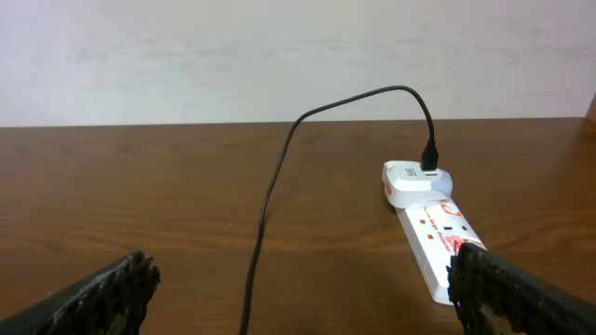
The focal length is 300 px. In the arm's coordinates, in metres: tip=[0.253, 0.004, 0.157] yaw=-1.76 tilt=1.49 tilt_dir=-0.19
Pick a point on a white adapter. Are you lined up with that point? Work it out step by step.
White adapter: at (419, 189)
Where the gripper would land if it went straight down: below the image
Error right in the image ~ 0.128 m
Error up in the image ~ 0.207 m
Image right, in the arm's axes = (cos(yaw), sin(yaw)) = (cos(-1.76), sin(-1.76)) = (-0.188, -0.982)
Image up, in the arm's axes = (-sin(yaw), cos(yaw)) = (0.982, -0.188)
Move = error right * image right + error up * image up = 0.128 * (-0.188, -0.982) + 0.207 * (0.982, -0.188) = (0.179, -0.165) m
Target = tip + move = (0.253, 0.004) + (0.179, -0.165) = (0.432, -0.161) m
Distance to move = sqrt(0.179**2 + (-0.165)**2) = 0.243 m
Lined up (within 0.02 m)? 0.243 >= 0.02, so no
